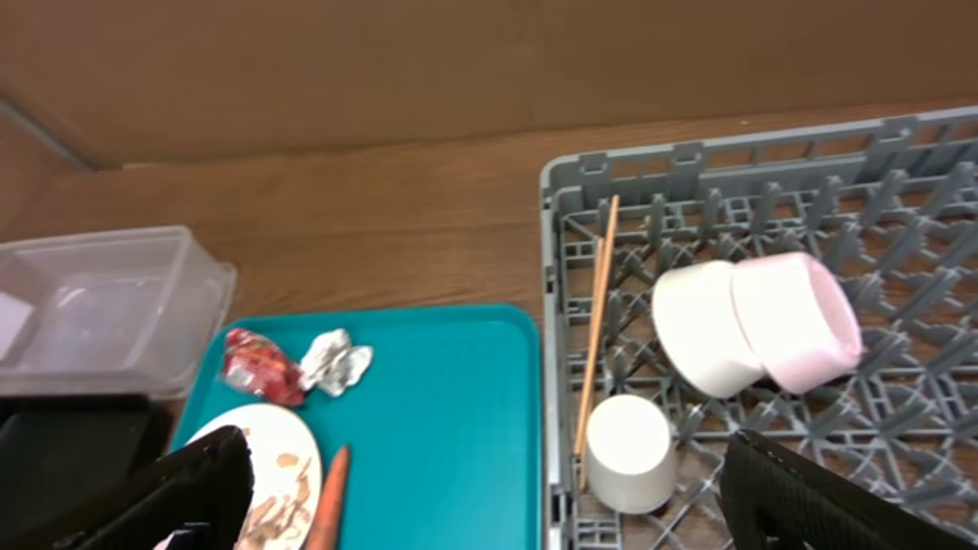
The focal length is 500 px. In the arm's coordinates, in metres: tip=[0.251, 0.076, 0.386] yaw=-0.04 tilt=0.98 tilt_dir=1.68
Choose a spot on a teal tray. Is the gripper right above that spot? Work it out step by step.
Teal tray: at (436, 420)
Where the gripper would land: (580, 543)
Offset right in the picture ≈ -0.138 m
Offset up in the picture ≈ 0.112 m
Picture right, in the arm's axes = (cos(yaw), sin(yaw)) = (cos(-0.04), sin(-0.04)) = (0.999, -0.040)
Picture up, in the arm's axes = (-sin(yaw), cos(yaw)) = (0.040, 0.999)
Move = offset right · picture right + offset up · picture up = -0.138 · (0.999, -0.040) + 0.112 · (0.040, 0.999) = (-0.133, 0.117) m
Goal = tip + move = (0.251, 0.076) + (-0.133, 0.117) = (0.118, 0.193) m
Distance to move = √((-0.133)² + 0.117²) = 0.177 m
Lined up (within 0.02 m)? 0.177 ≥ 0.02, so no
